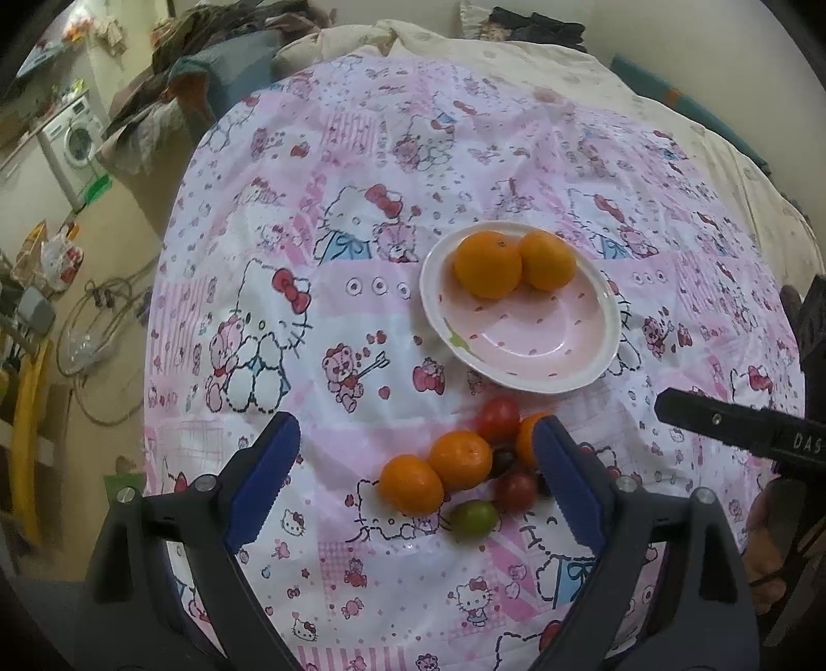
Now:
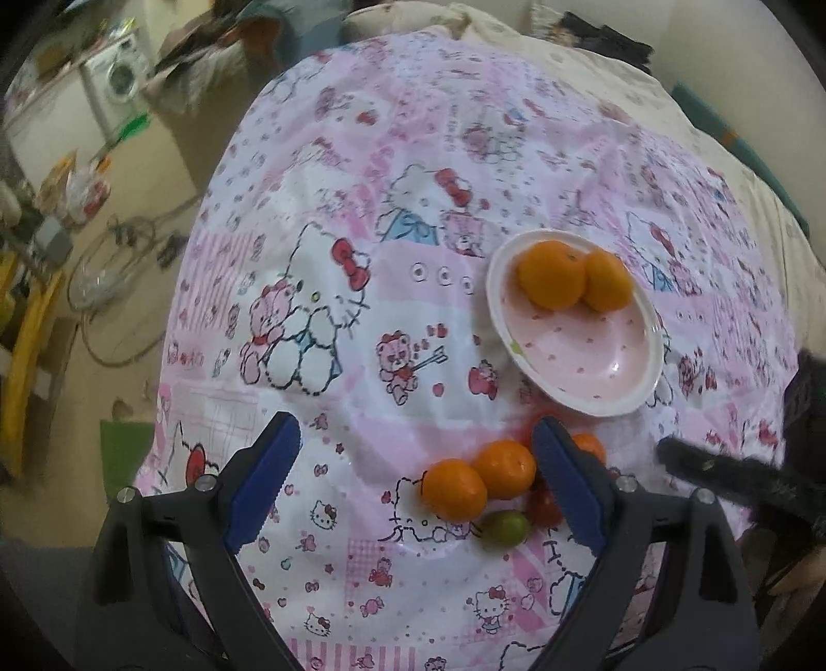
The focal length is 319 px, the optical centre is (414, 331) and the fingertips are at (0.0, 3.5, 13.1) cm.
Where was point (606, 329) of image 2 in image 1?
[556, 306]
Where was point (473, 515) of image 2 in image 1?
[432, 507]
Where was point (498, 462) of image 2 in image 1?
[449, 452]
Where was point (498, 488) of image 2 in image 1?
[453, 478]
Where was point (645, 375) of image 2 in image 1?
[603, 344]
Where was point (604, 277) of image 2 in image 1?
[542, 257]
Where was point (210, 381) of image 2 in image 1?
[184, 416]
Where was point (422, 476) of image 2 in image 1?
[380, 476]
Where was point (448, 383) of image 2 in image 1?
[393, 385]
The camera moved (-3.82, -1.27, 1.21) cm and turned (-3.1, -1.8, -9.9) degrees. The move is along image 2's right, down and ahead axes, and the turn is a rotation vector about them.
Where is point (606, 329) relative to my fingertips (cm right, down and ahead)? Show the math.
Same point in image 1: (556, 306)
Lens distortion: too large to triangulate
Depth by eye ≈ 28.1 cm
Right of the camera ≈ 19.5 cm
Down from the camera ≈ -0.3 cm
From the fingertips = (right, down, depth) - fingertips = (19.5, -0.3, 28.1) - (0.0, 3.5, 13.1) = (19.5, -3.8, 15.0) cm
Is that point where the fingertips would close? no
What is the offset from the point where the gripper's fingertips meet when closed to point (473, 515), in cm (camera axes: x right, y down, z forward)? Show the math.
Same point in image 1: (432, 507)
Lens distortion: too large to triangulate
Depth by eye ≈ 17.1 cm
Right of the camera ≈ 3.6 cm
Down from the camera ≈ 11.4 cm
From the fingertips = (right, down, depth) - fingertips = (3.6, 11.4, 17.1) - (0.0, 3.5, 13.1) = (3.6, 7.9, 4.0) cm
Is that point where the fingertips would close? no
